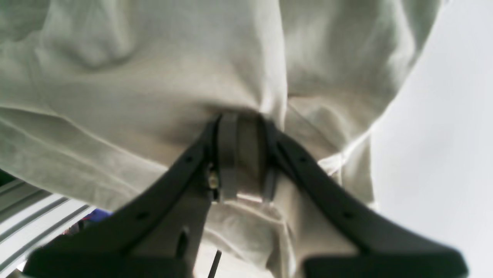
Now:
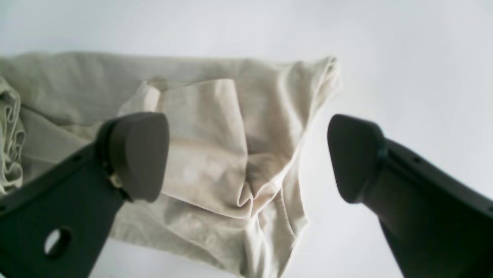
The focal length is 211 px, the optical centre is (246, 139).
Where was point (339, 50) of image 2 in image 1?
out of view
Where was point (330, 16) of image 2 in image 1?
out of view
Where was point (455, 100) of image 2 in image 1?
out of view
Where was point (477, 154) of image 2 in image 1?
out of view
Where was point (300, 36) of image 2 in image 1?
out of view
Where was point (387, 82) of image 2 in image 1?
out of view
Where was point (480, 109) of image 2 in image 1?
out of view
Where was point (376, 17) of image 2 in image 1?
out of view
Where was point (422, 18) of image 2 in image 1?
out of view
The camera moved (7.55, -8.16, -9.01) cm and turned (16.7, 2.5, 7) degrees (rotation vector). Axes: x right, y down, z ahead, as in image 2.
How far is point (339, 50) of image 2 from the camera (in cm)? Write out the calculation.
In image 1: out of view, so can't triangulate
Depth ≈ 25.9 cm
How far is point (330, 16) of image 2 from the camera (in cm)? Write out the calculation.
In image 1: out of view, so can't triangulate
Depth ≈ 26.0 cm
